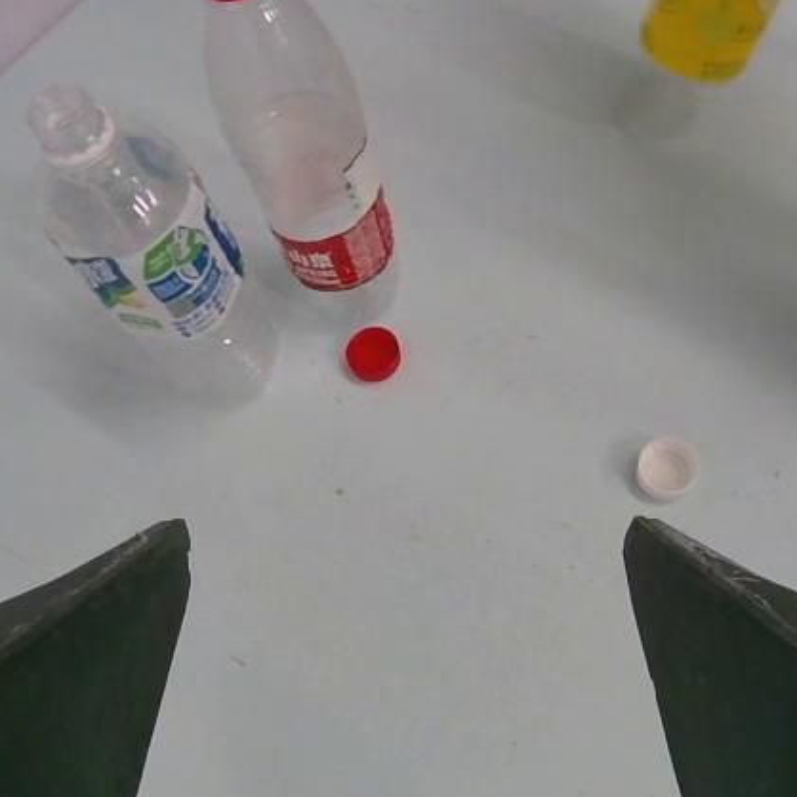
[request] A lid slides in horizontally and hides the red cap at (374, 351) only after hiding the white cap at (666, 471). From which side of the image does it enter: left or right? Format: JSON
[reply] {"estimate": "right"}
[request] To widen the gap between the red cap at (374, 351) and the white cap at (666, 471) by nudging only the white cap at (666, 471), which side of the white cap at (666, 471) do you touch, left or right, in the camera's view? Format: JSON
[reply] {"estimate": "left"}
